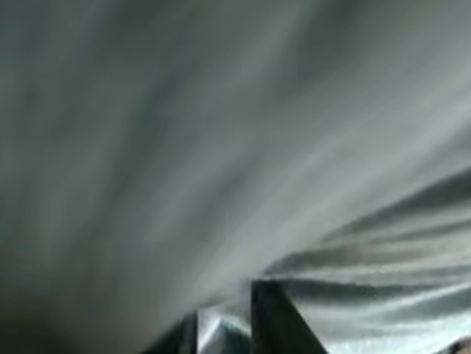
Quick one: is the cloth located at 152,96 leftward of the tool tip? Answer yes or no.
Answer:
yes
